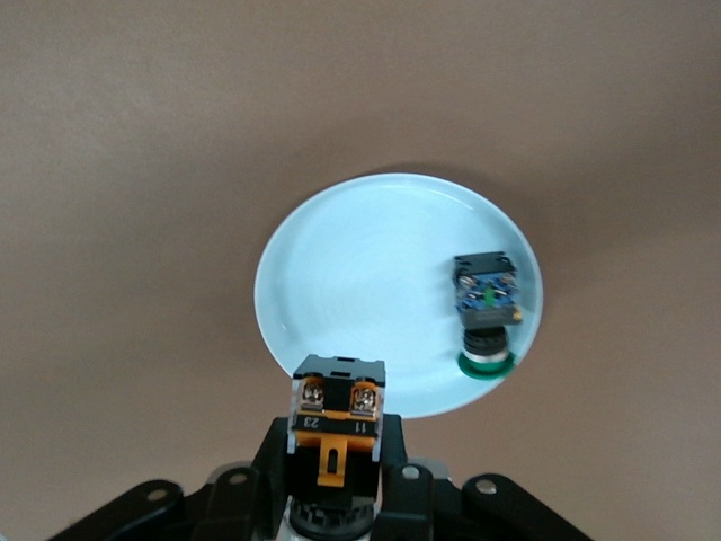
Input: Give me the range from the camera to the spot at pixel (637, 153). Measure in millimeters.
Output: 247 millimetres
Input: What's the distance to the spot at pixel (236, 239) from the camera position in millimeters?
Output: 284 millimetres
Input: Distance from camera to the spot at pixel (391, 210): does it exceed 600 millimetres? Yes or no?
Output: no
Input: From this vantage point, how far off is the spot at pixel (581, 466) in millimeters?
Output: 365 millimetres
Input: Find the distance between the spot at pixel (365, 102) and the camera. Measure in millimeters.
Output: 242 millimetres
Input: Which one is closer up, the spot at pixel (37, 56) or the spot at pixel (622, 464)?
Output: the spot at pixel (37, 56)
